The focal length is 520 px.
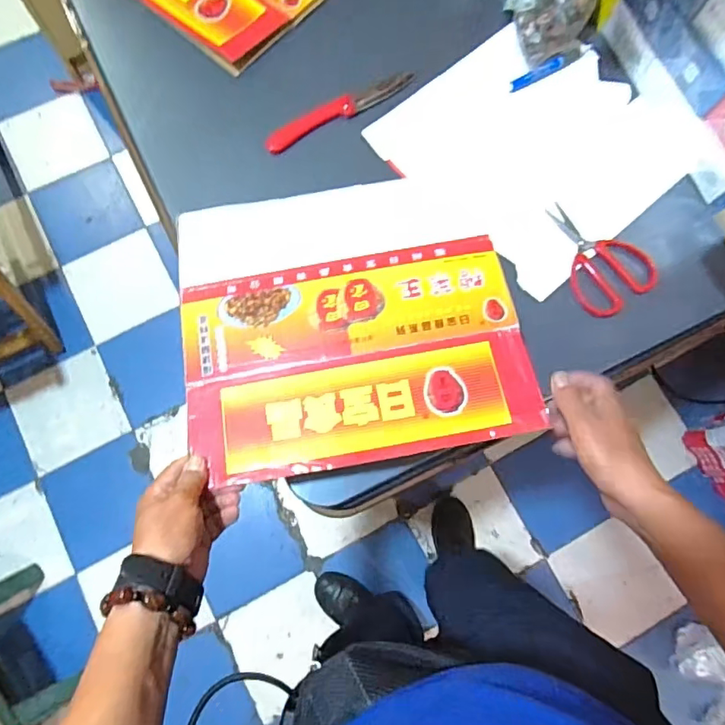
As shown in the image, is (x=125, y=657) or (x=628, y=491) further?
(x=628, y=491)

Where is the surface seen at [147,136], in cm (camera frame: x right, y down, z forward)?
(-25.5, -26.8, 61.4)

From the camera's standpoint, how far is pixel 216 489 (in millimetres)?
471

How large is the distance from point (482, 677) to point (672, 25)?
688 mm

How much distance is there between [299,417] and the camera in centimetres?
49.3

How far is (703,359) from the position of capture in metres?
1.342

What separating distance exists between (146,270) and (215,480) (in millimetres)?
1017

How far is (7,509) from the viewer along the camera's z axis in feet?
3.959

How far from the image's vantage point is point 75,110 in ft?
4.669

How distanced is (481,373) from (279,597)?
3.078 feet

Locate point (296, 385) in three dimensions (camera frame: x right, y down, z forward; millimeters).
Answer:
(-64, 23, 504)

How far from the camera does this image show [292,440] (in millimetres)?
486

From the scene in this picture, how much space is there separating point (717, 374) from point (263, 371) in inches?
50.87

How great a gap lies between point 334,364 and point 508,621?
319 mm

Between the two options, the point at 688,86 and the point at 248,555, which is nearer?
the point at 688,86

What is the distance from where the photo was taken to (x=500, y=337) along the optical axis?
0.514 metres

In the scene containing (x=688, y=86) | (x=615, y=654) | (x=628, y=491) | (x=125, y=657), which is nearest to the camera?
(x=125, y=657)

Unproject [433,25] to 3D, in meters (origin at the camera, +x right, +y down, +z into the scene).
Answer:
(0.090, -0.431, 0.671)

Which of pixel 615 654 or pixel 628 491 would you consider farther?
pixel 615 654

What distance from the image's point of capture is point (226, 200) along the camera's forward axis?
613 millimetres

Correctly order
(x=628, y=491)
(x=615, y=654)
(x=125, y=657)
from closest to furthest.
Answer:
(x=125, y=657) < (x=628, y=491) < (x=615, y=654)

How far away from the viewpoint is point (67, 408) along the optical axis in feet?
4.174

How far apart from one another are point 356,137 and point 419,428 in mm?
367
